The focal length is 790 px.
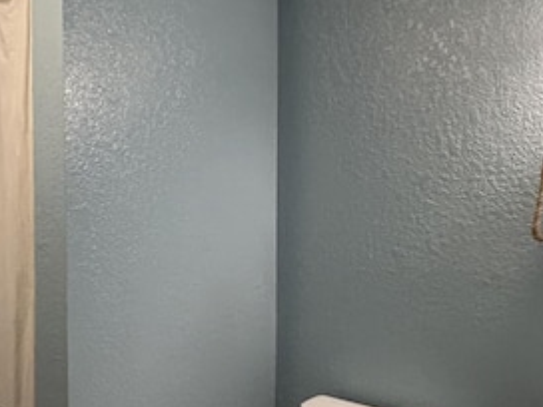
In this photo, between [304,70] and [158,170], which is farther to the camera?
[304,70]

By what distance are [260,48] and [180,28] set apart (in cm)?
40

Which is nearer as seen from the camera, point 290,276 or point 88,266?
point 88,266

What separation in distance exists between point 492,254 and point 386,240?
327 millimetres

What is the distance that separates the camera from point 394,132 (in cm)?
251

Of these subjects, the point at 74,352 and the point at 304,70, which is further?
the point at 304,70

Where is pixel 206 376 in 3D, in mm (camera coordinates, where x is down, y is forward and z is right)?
(544, 2460, -207)

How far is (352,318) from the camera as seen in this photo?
260 cm

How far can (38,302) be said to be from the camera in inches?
81.3

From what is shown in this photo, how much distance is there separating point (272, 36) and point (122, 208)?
2.99 feet

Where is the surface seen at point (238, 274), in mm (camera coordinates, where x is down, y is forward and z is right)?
(233, 2586, -112)

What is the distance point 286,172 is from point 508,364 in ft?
3.05

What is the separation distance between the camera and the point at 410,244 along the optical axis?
2.48 metres

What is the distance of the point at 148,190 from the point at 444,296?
93cm

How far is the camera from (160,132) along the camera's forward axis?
7.47 ft

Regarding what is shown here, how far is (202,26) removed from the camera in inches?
95.5

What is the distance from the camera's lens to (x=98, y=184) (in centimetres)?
208

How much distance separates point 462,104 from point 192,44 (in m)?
0.80

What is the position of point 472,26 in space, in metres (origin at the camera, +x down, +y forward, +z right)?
(-0.50, 2.36, 0.56)

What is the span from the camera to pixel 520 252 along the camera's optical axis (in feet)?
7.53

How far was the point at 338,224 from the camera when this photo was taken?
8.62 ft
